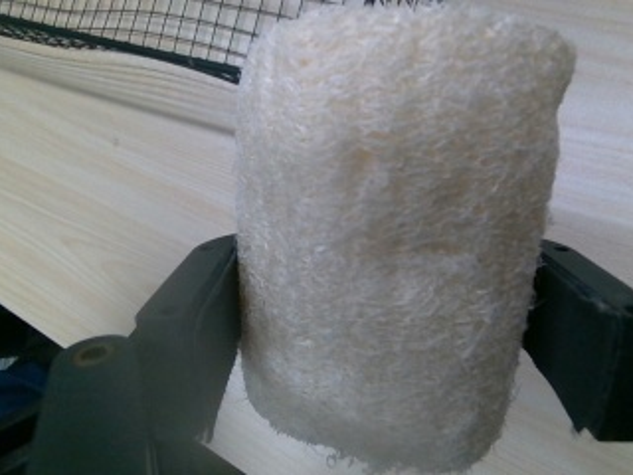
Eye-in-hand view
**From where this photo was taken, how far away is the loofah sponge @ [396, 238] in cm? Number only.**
6.6

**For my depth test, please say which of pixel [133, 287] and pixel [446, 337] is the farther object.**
pixel [133, 287]

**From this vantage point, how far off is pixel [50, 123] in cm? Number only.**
31.8

